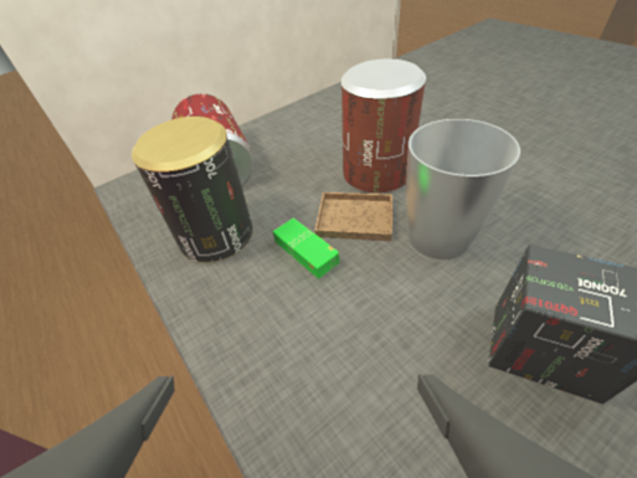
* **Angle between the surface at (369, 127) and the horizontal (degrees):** 90
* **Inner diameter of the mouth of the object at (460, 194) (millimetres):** 71
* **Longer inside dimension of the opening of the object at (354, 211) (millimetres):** 67
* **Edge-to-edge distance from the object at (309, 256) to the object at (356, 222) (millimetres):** 7
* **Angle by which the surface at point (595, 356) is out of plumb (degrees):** 0
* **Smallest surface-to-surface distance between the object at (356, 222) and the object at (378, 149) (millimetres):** 7
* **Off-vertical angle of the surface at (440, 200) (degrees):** 4
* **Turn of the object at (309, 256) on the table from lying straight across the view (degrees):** 48
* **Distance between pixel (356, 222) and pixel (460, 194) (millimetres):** 118
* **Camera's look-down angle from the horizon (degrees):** 46
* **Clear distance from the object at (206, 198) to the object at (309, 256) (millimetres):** 23
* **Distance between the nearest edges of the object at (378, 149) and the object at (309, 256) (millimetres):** 81
